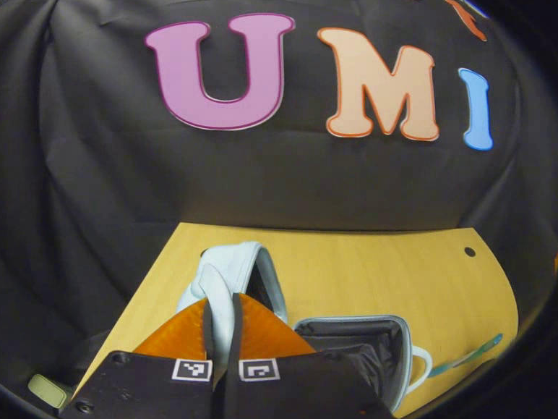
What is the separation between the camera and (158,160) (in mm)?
490

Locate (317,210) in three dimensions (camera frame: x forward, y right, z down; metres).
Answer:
(0.594, 0.101, 0.005)

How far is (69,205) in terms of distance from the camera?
0.45m

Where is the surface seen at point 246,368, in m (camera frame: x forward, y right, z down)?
(0.064, -0.007, 0.064)

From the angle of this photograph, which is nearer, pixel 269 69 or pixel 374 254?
pixel 269 69

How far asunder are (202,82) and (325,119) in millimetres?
266

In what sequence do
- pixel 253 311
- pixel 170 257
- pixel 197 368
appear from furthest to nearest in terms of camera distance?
pixel 170 257, pixel 253 311, pixel 197 368

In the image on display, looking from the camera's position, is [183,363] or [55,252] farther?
[55,252]

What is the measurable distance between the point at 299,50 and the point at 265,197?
1.275 ft

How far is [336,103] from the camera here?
0.42 meters

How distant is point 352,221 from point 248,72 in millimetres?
486

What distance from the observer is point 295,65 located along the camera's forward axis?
368 mm

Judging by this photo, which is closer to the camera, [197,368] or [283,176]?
[197,368]

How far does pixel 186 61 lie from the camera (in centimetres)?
34.6

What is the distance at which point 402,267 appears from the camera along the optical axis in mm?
518

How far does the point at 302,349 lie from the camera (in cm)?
8.3

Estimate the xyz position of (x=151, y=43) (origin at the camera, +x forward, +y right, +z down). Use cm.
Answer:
(30.6, -23.9, -39.6)

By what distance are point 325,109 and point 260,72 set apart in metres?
0.15

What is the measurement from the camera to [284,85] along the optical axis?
393mm

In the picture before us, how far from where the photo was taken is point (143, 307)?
35.2cm

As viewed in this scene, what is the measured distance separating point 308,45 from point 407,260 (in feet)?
1.99

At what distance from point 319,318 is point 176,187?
0.48 meters

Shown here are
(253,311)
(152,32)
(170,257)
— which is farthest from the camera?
(170,257)
